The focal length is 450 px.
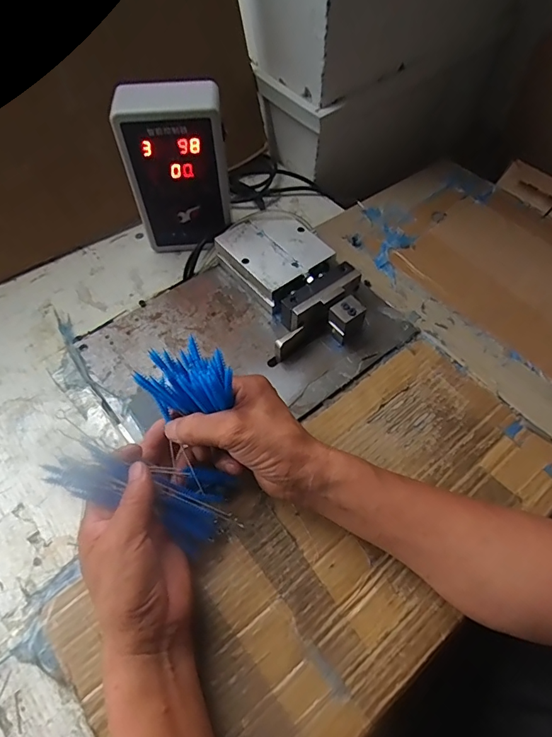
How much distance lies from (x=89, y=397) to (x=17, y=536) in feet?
0.470

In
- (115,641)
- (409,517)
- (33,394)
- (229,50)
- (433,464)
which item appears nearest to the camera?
(115,641)

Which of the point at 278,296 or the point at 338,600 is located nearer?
the point at 338,600

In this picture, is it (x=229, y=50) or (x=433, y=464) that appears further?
(x=229, y=50)

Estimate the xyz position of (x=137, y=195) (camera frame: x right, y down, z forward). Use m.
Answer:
(-0.160, -0.200, 0.514)

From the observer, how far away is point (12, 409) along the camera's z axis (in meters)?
0.463

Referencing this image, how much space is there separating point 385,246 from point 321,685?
1.572 ft

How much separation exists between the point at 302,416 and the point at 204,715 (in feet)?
0.812

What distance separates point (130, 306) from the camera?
1.768 feet

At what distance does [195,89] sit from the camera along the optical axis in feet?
1.499

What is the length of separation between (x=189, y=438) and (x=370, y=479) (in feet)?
0.461

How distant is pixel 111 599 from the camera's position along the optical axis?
0.294 meters

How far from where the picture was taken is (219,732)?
12.50 inches

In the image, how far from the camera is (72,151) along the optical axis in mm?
554

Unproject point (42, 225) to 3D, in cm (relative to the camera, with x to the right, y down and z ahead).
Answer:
(-29.6, -18.1, 56.5)

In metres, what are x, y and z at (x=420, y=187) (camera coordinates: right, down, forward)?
(0.213, -0.265, 0.654)

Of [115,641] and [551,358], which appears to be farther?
[551,358]

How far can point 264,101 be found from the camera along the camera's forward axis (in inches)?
25.28

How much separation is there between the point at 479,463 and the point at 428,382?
3.71 inches

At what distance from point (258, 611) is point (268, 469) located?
122 millimetres

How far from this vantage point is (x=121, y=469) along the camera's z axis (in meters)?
0.355

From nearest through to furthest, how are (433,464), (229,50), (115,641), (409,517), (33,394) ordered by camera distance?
1. (115,641)
2. (409,517)
3. (433,464)
4. (33,394)
5. (229,50)

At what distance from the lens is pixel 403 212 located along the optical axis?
2.007ft
